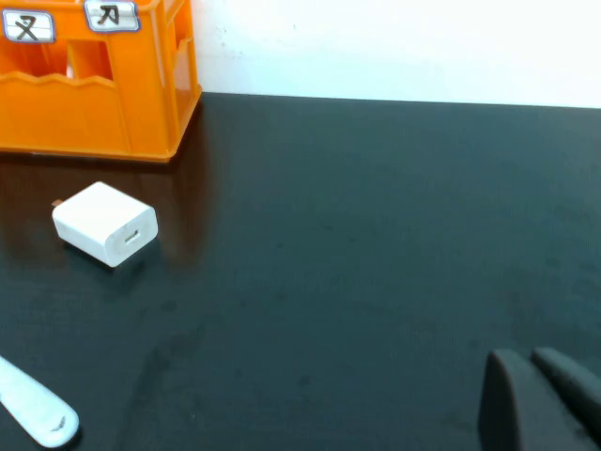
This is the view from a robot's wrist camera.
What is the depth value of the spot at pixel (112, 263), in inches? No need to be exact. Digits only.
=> 15
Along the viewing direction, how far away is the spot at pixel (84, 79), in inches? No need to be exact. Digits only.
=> 17
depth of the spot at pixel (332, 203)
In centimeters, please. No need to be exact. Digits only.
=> 46
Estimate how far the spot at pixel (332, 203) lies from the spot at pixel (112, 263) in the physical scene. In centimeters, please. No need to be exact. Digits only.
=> 17
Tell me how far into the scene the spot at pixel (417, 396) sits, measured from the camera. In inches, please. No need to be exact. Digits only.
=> 13
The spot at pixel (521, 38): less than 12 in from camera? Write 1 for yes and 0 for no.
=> 0
